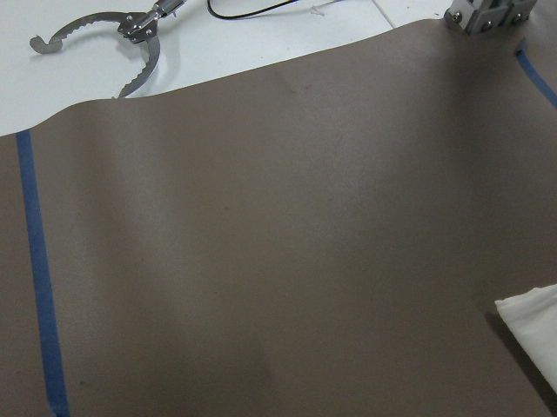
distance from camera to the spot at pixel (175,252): 26 cm
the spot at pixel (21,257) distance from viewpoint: 25 cm
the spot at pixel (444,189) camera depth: 28 cm
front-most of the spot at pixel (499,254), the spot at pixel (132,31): the spot at pixel (499,254)
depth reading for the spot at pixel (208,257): 26 cm
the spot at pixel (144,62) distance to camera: 48 cm
